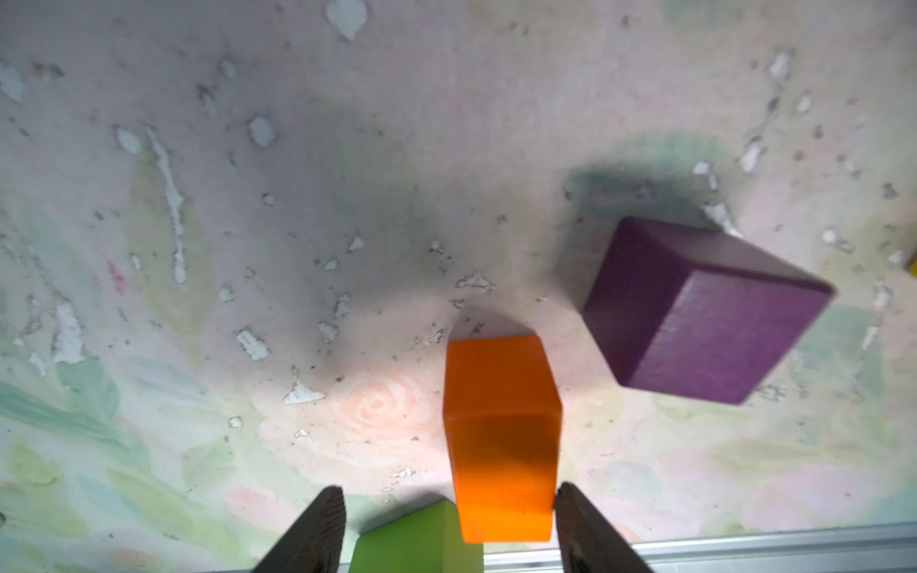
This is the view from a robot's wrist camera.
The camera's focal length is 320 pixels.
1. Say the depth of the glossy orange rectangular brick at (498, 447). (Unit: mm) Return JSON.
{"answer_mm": 83}
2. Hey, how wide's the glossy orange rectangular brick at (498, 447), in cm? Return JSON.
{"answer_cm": 2.8}
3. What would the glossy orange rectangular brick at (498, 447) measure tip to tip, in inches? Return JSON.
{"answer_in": 2.3}
